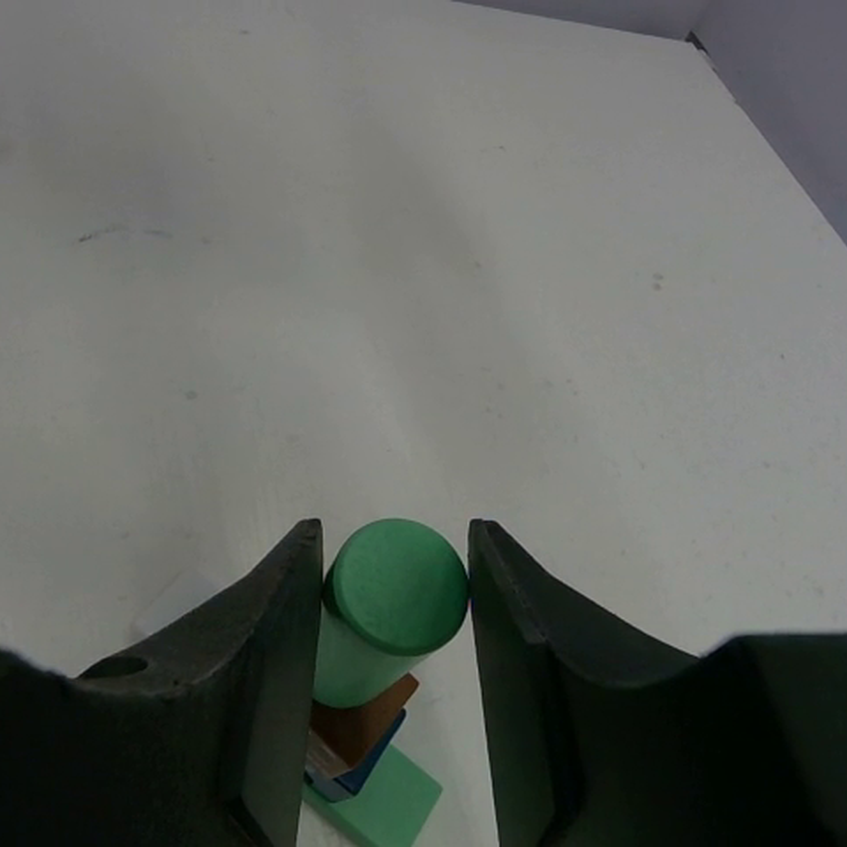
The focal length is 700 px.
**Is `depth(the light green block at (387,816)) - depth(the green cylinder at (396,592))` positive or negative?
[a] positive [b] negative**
[a] positive

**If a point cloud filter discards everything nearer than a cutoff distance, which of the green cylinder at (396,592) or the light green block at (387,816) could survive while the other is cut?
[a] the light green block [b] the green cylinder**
[a] the light green block

